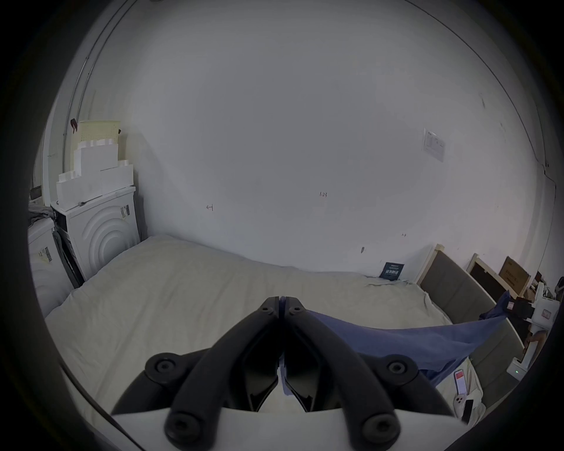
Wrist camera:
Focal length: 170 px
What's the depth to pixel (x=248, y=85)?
It's about 26.8 in away.
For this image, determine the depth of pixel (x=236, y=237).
About 39.4 in.
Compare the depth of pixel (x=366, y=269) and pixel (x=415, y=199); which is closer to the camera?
Pixel (x=415, y=199), it seems.
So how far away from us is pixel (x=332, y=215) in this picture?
Close to 35.5 in.
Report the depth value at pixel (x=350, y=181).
Roughly 32.6 in.
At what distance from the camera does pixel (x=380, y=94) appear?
24.5 in.
